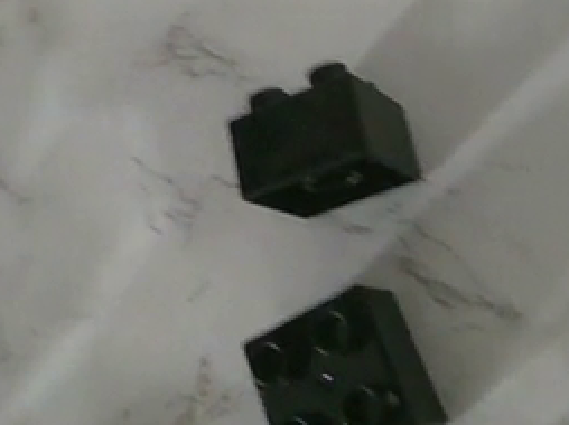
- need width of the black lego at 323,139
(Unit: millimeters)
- 41 millimeters
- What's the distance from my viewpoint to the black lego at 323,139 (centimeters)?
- 18.4 centimeters
